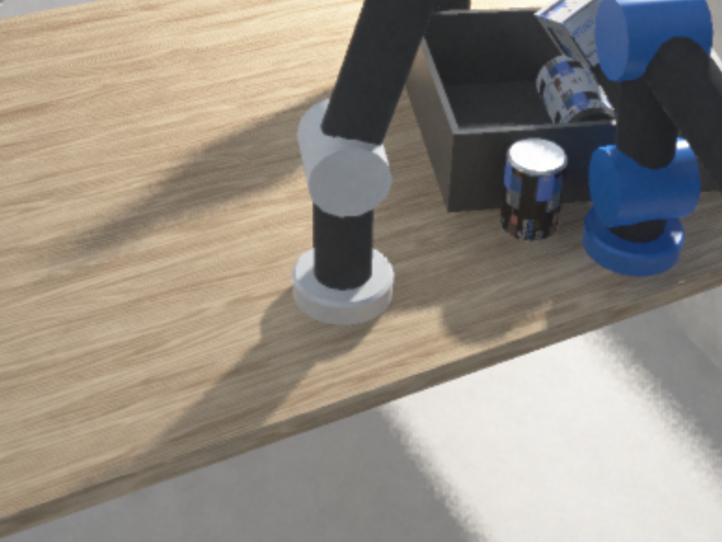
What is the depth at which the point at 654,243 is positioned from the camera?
4.959 feet

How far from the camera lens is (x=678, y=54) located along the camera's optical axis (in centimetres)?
136.3

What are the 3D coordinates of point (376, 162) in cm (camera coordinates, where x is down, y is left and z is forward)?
(-11.2, -1.7, 131.2)

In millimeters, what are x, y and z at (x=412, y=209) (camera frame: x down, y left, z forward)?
(-78, -66, 1612)

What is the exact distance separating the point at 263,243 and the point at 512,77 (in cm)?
50.8

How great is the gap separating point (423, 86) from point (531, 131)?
210 millimetres

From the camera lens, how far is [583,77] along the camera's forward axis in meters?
1.708

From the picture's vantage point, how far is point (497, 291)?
4.898 feet

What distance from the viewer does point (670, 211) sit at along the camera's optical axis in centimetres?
147.6

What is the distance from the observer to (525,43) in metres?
1.805

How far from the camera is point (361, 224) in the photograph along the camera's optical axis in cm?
138.5

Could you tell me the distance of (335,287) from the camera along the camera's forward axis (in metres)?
1.437

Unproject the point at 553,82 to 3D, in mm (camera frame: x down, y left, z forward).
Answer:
(-259, -265, 1722)

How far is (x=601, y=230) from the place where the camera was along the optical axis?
1529mm
